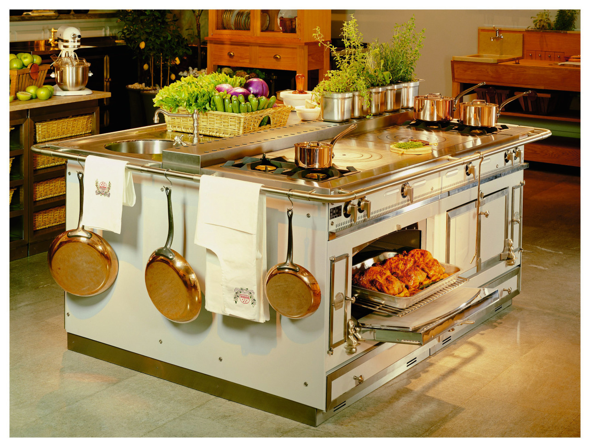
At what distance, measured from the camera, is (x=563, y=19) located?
7.58m

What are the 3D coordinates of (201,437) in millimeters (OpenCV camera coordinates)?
(-353, 807, 2855)

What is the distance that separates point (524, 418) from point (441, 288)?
637 mm

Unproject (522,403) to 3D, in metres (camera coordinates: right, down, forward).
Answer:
(0.94, 0.75, 3.13)

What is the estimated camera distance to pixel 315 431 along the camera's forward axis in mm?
2898

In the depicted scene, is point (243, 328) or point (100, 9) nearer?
point (243, 328)

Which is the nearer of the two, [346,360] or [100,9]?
[346,360]

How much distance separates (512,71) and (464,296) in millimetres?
4871

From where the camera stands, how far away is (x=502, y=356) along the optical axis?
3588mm

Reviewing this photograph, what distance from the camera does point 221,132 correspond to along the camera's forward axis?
11.9 feet

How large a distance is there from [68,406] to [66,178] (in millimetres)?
1026

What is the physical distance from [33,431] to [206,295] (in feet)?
2.71

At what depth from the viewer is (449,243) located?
359cm

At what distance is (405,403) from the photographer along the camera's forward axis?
123 inches

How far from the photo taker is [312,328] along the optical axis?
112 inches

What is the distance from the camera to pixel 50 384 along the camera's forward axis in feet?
10.7

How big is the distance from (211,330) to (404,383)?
34.5 inches

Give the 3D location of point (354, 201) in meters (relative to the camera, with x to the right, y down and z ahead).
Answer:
(0.22, -0.08, 2.86)

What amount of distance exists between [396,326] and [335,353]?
0.84ft

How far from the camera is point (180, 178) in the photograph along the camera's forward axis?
303cm

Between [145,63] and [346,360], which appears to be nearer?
[346,360]
